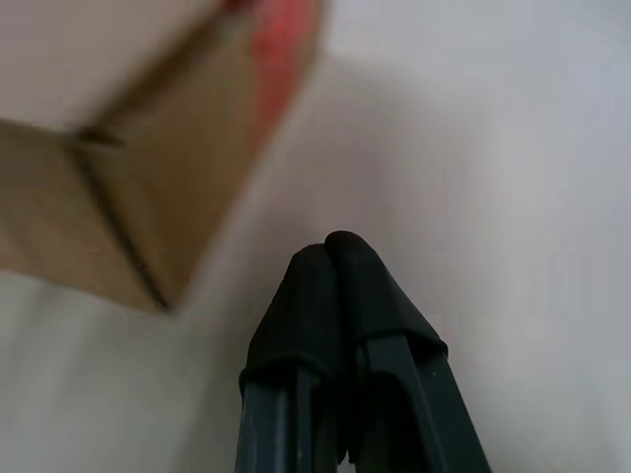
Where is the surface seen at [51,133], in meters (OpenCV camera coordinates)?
(-0.036, -0.014, 0.055)

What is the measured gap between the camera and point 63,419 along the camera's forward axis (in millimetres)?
81

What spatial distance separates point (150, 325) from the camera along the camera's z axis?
0.090m

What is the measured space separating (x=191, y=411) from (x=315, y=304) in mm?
37

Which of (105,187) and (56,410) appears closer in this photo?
(105,187)

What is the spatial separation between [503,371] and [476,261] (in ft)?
0.107

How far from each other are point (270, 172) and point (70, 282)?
65 millimetres

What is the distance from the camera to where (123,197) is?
0.211ft

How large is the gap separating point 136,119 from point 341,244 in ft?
0.145

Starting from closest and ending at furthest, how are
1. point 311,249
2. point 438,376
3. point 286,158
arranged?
point 438,376, point 311,249, point 286,158

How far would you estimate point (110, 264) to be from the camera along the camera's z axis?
3.15 inches

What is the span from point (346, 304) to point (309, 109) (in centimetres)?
10.6

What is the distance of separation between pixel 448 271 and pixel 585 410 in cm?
4.5

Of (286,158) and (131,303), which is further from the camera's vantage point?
(286,158)

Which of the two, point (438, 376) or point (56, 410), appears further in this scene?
point (56, 410)

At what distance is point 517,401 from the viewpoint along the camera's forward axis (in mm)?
89

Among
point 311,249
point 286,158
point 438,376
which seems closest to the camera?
point 438,376

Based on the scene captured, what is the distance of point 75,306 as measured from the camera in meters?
0.094

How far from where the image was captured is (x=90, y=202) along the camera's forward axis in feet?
0.212

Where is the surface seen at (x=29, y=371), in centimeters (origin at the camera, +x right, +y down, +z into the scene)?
(-6.2, 3.1, 8.6)

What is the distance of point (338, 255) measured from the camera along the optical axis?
0.078 m

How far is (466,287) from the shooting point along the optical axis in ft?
0.353

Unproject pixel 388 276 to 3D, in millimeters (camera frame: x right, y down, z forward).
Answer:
(15, 8, 73)
